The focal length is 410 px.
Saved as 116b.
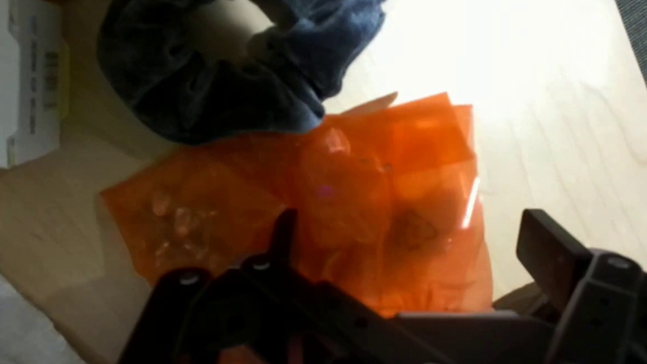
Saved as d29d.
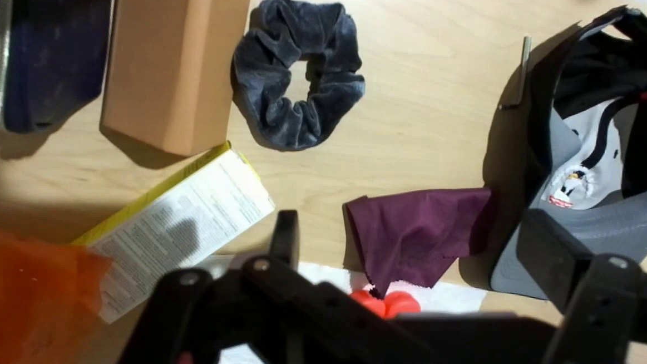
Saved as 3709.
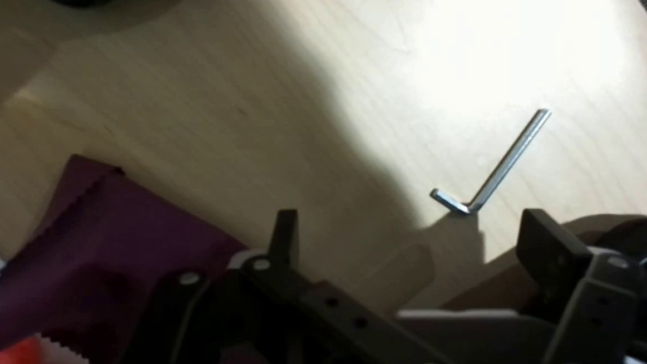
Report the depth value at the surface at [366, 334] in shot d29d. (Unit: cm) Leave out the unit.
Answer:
8.2
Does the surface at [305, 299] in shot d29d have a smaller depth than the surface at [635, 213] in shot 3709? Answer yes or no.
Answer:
yes
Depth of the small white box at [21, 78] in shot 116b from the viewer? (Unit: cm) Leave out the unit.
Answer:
12.2
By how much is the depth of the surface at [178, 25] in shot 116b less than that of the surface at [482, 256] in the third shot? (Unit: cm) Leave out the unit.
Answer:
5.7
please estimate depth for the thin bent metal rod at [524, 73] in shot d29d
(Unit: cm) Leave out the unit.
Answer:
33.7
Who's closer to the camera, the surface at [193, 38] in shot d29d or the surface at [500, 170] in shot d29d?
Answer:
surface at [193, 38] in shot d29d
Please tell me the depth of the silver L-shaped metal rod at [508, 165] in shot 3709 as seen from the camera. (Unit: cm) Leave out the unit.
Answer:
18.2
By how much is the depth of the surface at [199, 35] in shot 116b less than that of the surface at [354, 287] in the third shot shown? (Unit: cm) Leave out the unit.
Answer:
3.5
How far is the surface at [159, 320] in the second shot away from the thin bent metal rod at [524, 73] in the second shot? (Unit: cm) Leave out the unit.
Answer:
34.1
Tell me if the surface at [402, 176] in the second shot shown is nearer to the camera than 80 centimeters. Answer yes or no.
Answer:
yes
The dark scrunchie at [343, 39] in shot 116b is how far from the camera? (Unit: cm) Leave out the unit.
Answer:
13.9
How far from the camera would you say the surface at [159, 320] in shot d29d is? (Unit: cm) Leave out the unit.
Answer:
9.3
